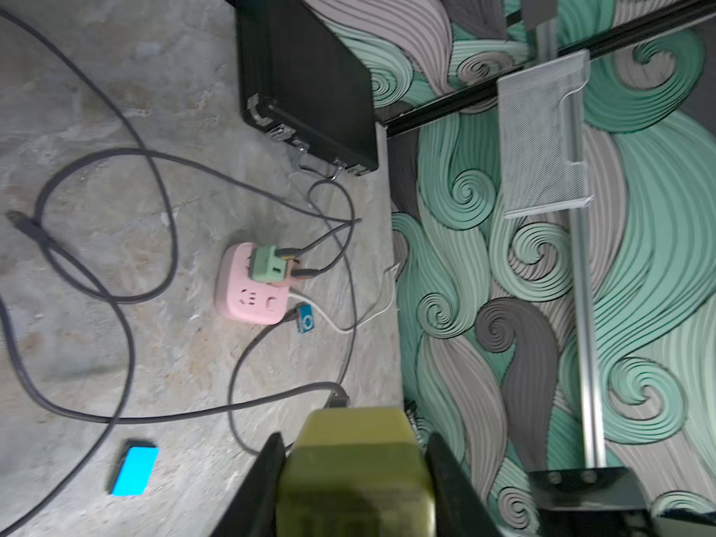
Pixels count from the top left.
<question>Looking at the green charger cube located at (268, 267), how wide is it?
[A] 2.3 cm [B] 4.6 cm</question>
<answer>B</answer>
